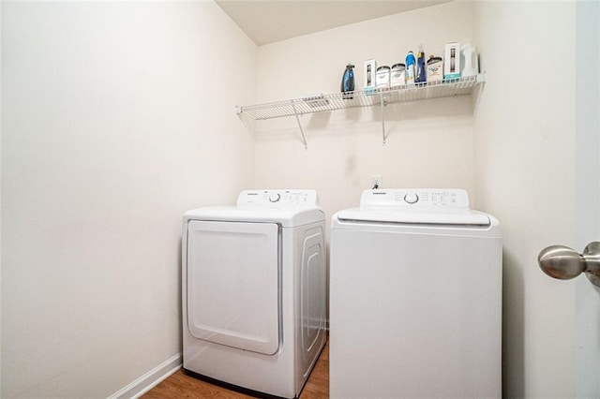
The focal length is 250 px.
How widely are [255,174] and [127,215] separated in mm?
1213

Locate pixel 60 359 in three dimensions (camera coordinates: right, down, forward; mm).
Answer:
(-944, 630, 1001)

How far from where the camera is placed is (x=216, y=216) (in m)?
1.37

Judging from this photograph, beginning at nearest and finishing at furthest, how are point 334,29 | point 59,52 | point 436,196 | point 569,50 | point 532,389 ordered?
point 569,50
point 532,389
point 59,52
point 436,196
point 334,29

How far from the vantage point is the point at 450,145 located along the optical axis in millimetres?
1763

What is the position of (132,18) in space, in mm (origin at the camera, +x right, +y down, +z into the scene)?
(-825, -894, 1252)

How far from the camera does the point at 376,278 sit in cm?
105

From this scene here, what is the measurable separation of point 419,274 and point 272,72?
6.77 feet

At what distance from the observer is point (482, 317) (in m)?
0.93

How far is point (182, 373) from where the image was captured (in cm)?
147

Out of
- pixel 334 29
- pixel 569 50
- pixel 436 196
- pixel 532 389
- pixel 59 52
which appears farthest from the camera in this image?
pixel 334 29

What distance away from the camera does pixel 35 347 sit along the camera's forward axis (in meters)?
0.93

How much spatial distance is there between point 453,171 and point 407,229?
1.01 m

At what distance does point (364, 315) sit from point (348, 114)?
59.5 inches

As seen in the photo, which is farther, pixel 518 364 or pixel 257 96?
pixel 257 96

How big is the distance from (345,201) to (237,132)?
104 centimetres

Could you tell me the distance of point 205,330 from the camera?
1377 millimetres

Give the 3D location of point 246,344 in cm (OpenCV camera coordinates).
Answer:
(-27, 74, 129)

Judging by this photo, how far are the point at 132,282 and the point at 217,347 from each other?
1.83 feet

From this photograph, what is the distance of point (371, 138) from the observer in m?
1.96

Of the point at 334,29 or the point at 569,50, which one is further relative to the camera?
the point at 334,29

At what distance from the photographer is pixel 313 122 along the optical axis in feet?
6.96

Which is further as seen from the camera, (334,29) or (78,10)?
(334,29)
